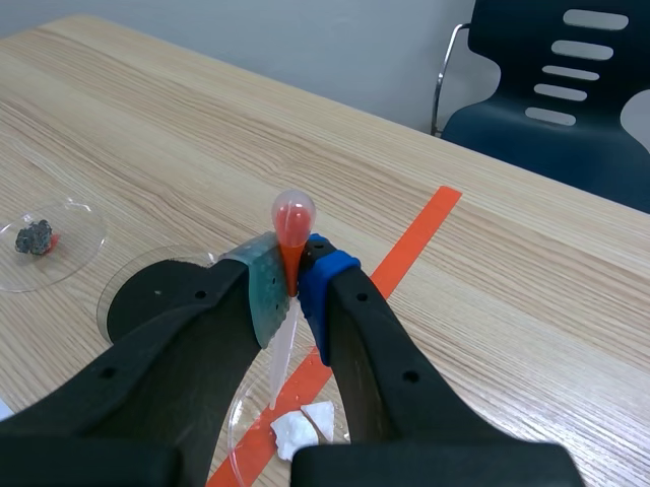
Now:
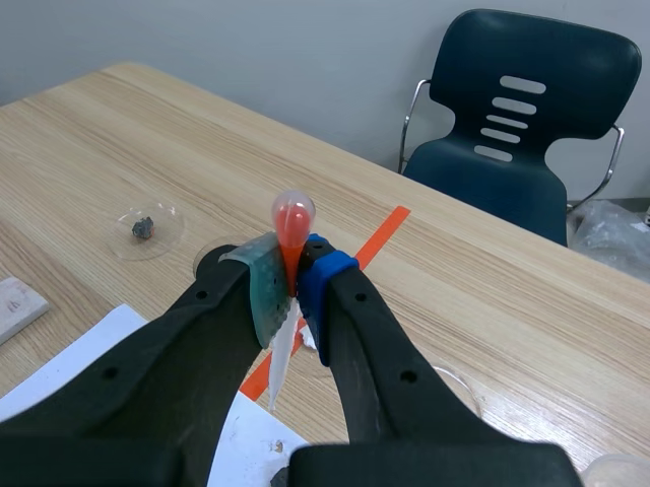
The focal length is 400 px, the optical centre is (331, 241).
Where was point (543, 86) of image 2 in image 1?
[625, 19]
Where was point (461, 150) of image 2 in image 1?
[509, 114]
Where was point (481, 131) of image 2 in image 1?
[535, 88]
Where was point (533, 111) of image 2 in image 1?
[608, 55]
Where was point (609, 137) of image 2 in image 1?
out of view
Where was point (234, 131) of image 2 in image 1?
[200, 90]
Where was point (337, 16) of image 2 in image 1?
out of view
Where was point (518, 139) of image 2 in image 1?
[584, 95]
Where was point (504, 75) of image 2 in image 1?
[569, 9]
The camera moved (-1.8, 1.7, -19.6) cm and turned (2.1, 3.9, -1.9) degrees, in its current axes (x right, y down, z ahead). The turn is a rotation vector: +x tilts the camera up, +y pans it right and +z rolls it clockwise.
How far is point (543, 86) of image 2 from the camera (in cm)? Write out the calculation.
In image 1: (625, 19)
Lens distortion: small
With the camera's turn undone = (625, 19) rotated by (-2.1, -3.9, 1.9) degrees = (587, 56)
Parallax in x = 587 - 543 = 44 px
Pixels from centre = 587 - 331 = 256 px
Depth = (focal length × move right - pixels from centre × move ahead) / parallax = (400 × (-1.8) - 256 × (-19.6)) / 44 = (-720 - (-5017.6)) / 44 = 4297.6 / 44 = 97.7 cm
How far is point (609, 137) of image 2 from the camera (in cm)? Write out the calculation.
In image 1: out of view, so can't triangulate
Depth by eye ≈ 132.7 cm
